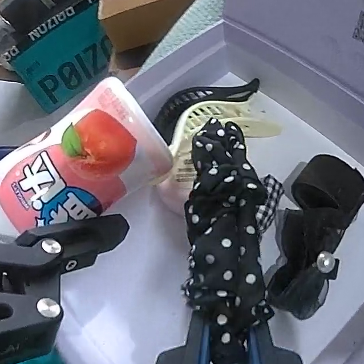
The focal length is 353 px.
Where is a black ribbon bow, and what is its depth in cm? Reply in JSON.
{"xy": [315, 252], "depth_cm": 19.1}
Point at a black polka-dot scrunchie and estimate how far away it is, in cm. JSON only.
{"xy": [224, 228], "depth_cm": 13.0}
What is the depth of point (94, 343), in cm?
21.5
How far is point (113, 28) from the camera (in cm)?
48.1
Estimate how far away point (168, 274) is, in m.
0.23
